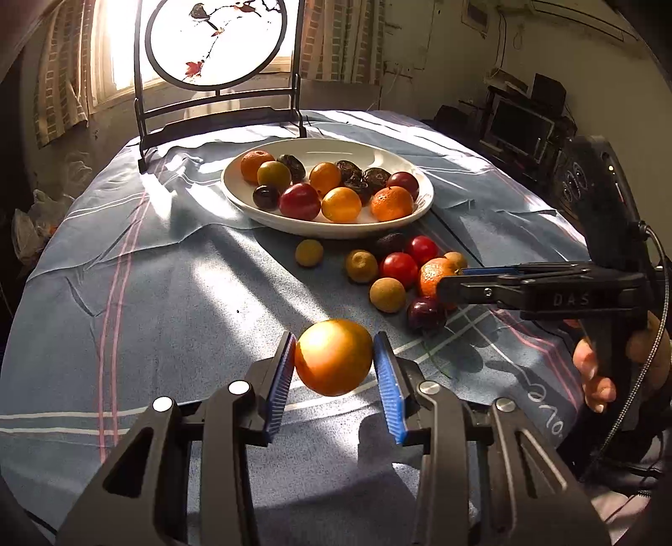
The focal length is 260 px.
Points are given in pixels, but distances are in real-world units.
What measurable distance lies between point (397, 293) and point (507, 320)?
0.11 metres

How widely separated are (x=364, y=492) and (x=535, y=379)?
0.15 m

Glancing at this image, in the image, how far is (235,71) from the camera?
387 millimetres

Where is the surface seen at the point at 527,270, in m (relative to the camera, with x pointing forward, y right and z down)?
(0.168, 0.159, -0.005)

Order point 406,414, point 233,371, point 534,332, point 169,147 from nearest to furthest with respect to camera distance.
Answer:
point 406,414 < point 233,371 < point 534,332 < point 169,147

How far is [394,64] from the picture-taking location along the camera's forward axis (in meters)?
1.04

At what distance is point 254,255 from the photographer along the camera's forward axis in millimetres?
213

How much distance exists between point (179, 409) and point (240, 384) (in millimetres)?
24

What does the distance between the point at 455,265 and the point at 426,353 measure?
75 mm

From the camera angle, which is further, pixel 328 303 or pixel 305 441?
pixel 328 303

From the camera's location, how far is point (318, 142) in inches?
14.98

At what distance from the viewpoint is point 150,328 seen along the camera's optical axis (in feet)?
0.52

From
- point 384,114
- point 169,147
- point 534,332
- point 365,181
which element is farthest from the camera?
point 384,114

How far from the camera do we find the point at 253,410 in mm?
69

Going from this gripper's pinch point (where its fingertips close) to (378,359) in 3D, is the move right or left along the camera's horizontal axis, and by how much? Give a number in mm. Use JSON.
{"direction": "right", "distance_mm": 20}

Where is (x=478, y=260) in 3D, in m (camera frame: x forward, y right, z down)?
(0.252, 0.159, -0.017)

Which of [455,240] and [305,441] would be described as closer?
[305,441]

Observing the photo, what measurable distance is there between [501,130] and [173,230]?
1820 millimetres

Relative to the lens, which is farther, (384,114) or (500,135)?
(500,135)

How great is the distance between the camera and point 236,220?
256mm

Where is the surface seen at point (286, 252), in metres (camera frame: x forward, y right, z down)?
(0.227, -0.042, -0.021)

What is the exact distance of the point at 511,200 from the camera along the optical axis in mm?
389

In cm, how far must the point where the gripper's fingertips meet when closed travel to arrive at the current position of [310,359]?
2.5

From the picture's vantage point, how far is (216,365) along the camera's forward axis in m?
0.15

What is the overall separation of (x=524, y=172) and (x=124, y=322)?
1330mm

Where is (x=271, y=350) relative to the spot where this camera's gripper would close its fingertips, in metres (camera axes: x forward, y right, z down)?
(0.032, -0.040, 0.014)

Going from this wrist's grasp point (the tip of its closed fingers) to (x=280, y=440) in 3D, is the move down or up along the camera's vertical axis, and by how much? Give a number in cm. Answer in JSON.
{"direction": "down", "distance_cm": 5.5}
